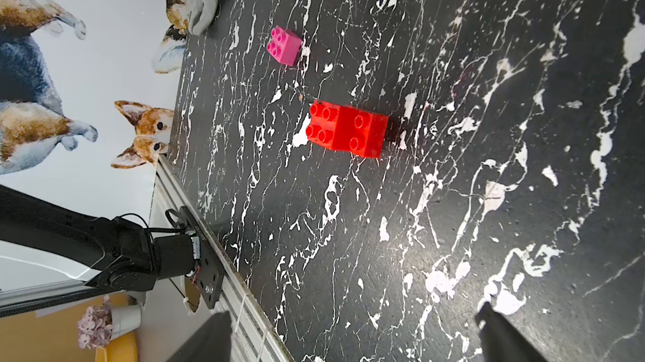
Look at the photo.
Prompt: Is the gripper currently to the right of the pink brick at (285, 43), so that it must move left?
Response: yes

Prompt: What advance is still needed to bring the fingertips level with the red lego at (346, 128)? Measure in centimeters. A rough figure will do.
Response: about 16 cm

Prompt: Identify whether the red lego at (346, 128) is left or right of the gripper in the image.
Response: left

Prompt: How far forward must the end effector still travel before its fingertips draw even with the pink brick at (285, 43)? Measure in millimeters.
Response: about 315 mm

